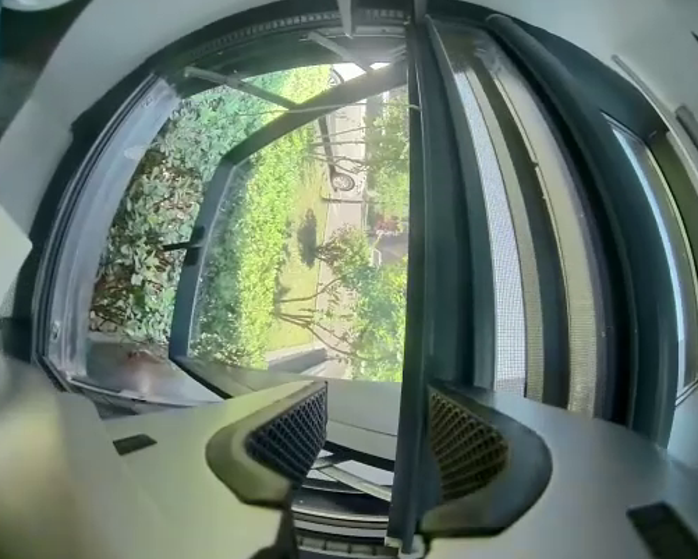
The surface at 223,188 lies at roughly 0.636 metres from the camera.
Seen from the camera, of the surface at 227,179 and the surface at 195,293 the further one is the surface at 227,179.
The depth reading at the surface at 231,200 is 0.635 metres.
